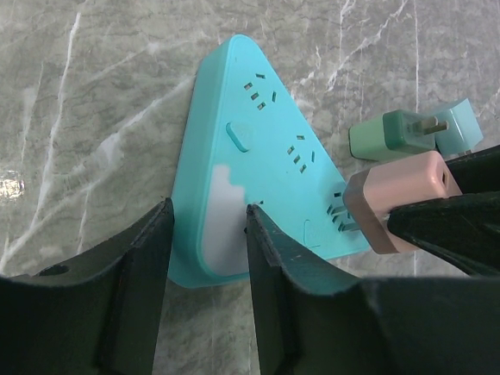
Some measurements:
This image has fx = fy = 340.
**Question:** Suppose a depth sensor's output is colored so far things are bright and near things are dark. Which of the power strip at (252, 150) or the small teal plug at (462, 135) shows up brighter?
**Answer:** the small teal plug

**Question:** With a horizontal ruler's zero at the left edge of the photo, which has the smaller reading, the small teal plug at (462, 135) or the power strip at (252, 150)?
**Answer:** the power strip

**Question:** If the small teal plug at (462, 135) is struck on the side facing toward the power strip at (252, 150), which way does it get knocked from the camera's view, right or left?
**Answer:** right

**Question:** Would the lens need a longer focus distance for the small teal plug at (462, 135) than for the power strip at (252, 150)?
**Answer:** yes

